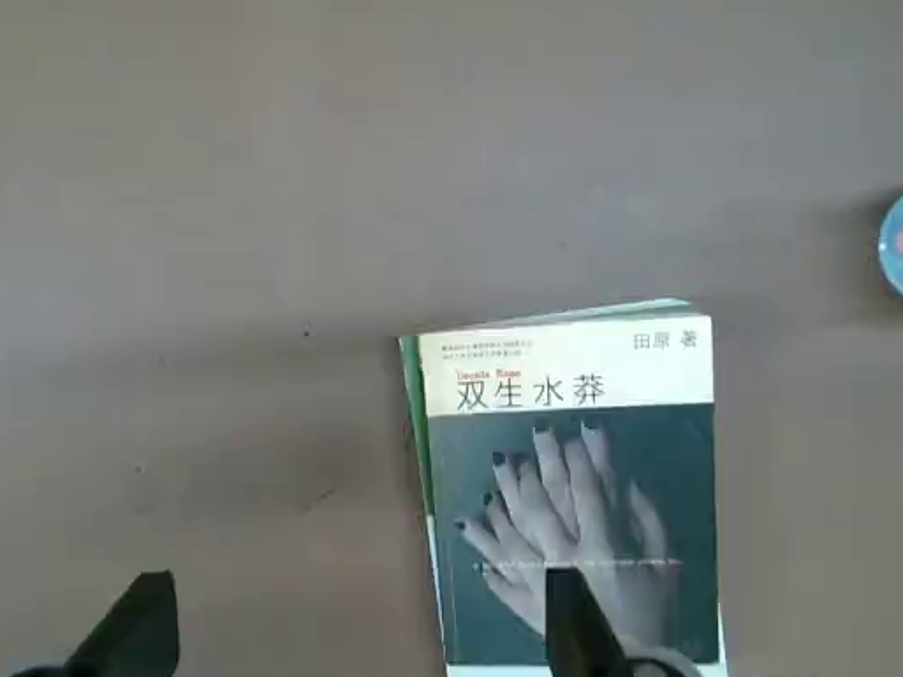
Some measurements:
For alignment with the book at column 564, row 424, what lateral step should the arm take? Roughly is fine.
It comes to 0.10 m to the right.
Report the depth value at the book at column 564, row 424. Roughly is fine.
Around 0.40 m.
